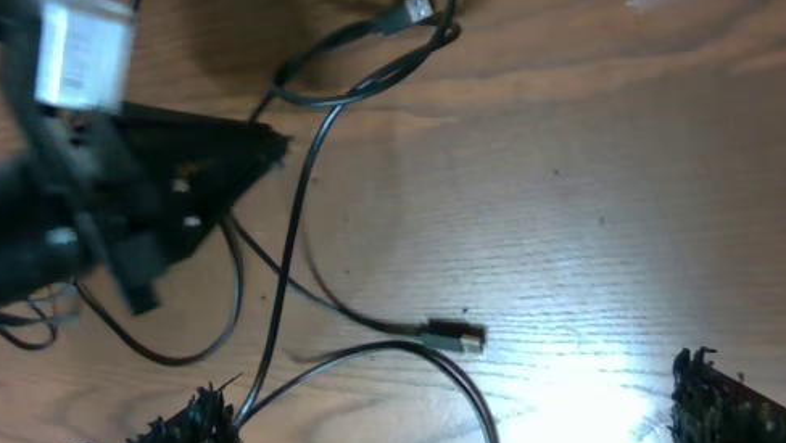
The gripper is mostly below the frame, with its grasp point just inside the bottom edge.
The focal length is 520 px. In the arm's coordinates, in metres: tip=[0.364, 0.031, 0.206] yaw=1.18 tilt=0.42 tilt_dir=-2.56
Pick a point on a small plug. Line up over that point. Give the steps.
Small plug: at (451, 335)
Spot straight below the gripper: (572, 229)
Gap right in the image ~ -0.071 m
Gap up in the image ~ -0.076 m
Image right, in the arm's axes = (cos(yaw), sin(yaw)) = (cos(1.18), sin(1.18)) = (0.381, 0.925)
Image up, in the arm's axes = (-sin(yaw), cos(yaw)) = (-0.925, 0.381)
Move = gap right * image right + gap up * image up = -0.071 * (0.381, 0.925) + (-0.076) * (-0.925, 0.381) = (0.043, -0.095) m
New position = tip + move = (0.364, 0.031) + (0.043, -0.095) = (0.407, -0.064) m
Length of the move = sqrt(0.043**2 + (-0.095)**2) = 0.104 m
Lined up before the move (within 0.02 m)? 0.104 >= 0.02, so no
